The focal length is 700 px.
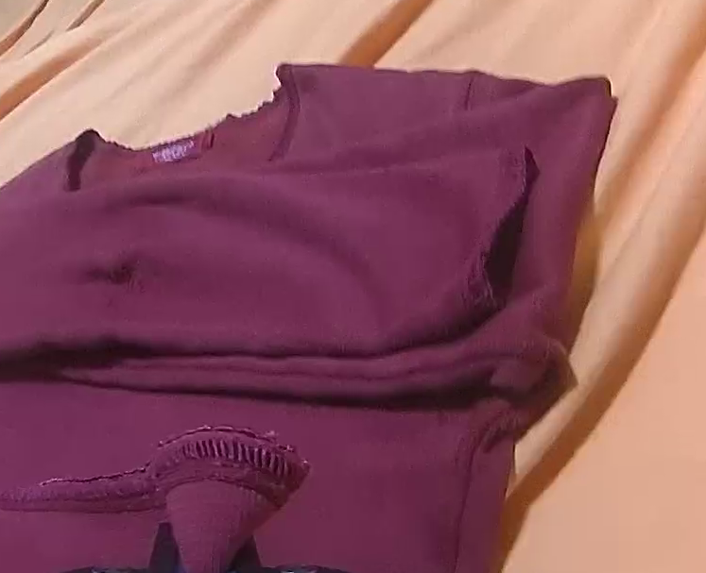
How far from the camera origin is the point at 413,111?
339 millimetres

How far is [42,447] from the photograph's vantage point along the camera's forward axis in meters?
0.299

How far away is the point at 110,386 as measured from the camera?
0.311 meters

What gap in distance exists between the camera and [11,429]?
316 mm

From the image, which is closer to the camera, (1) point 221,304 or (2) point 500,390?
(2) point 500,390

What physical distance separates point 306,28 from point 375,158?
0.147m

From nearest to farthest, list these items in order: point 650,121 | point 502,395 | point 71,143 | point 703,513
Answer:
1. point 703,513
2. point 502,395
3. point 650,121
4. point 71,143

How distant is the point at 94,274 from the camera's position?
365 millimetres

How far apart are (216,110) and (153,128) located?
0.168ft

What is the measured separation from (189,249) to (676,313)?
22.7 centimetres

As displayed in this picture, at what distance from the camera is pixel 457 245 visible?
0.273 meters

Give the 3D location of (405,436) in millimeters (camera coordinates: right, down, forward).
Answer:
(18, 49, 235)

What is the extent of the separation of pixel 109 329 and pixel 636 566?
0.804 feet

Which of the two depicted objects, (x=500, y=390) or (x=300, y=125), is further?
(x=300, y=125)

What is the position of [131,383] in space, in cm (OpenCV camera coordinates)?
(-9.7, 4.2, 30.2)

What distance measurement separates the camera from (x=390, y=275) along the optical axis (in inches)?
11.02

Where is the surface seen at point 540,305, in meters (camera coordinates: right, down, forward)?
(0.063, 0.005, 0.233)

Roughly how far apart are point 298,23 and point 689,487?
35.9 centimetres

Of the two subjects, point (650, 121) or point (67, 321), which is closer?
point (650, 121)

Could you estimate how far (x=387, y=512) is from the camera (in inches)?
8.57

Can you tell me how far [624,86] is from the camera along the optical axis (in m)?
0.294

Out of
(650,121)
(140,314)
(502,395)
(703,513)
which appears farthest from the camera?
(140,314)

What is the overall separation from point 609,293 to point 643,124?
0.282 feet
